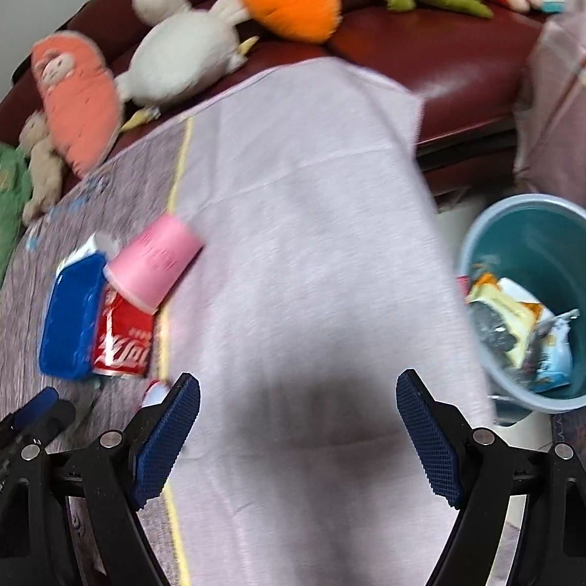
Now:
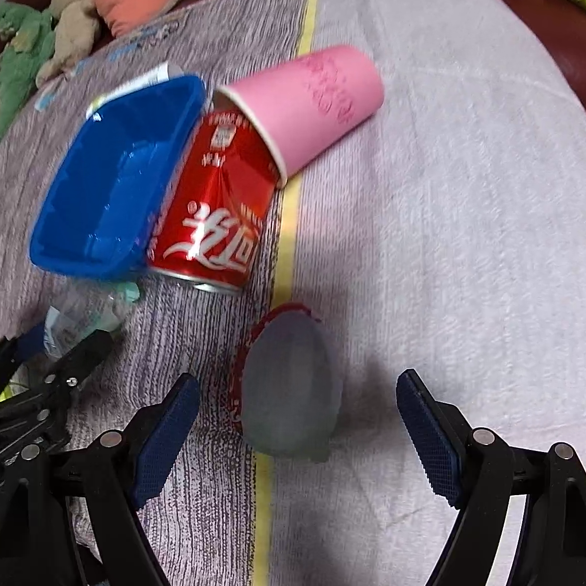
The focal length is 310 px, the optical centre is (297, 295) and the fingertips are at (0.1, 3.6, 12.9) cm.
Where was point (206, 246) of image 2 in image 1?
[111, 356]
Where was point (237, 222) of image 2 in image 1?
[127, 340]
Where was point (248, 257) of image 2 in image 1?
[137, 357]
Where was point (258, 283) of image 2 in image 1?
[152, 370]
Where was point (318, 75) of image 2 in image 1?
[148, 245]
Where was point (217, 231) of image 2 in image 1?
[114, 348]
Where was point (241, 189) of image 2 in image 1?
[127, 321]
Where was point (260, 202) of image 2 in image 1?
[146, 323]
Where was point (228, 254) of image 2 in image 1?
[122, 358]
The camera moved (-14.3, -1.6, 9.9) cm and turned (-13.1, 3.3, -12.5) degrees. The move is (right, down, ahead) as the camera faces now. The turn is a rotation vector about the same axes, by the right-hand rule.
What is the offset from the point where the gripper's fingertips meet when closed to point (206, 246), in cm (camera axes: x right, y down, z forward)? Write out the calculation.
Same point in image 1: (111, 356)
Lens distortion: too large to triangulate
Depth ~ 13.2 cm
Right of the camera ~ -4.0 cm
Down from the camera ~ -2.2 cm
Offset = (right, down, depth) - fingertips = (-4.0, -2.2, 13.2) - (0.1, 3.6, 12.9) = (-4.1, -5.8, 0.3) cm
Between the fingers? no
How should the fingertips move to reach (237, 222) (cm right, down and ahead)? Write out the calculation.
Same point in image 1: (127, 340)
Lens distortion: too large to triangulate
Depth ~ 14.6 cm
Right of the camera = (x - centre x) * depth / focal length = (237 - 297) * 14.6 / 310 = -2.8 cm
Down from the camera = (y - centre y) * depth / focal length = (222 - 295) * 14.6 / 310 = -3.4 cm
Offset = (right, down, depth) - fingertips = (-2.8, -3.4, 14.6) - (0.1, 3.6, 12.9) = (-2.9, -7.0, 1.7) cm
Between the fingers? no
